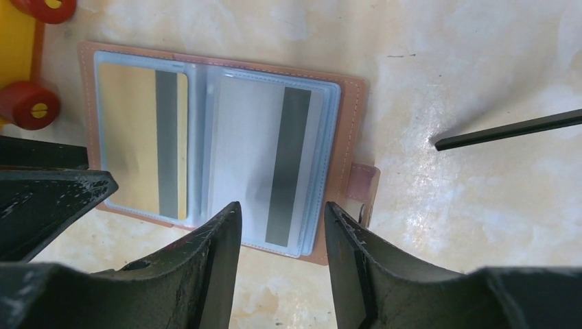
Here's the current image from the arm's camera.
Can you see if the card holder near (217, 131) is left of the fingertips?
Yes

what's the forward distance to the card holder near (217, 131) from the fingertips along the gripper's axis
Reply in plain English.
Counting only the direction the gripper points, the card holder near (217, 131) is ahead of the jaw tips by 1.5 in.

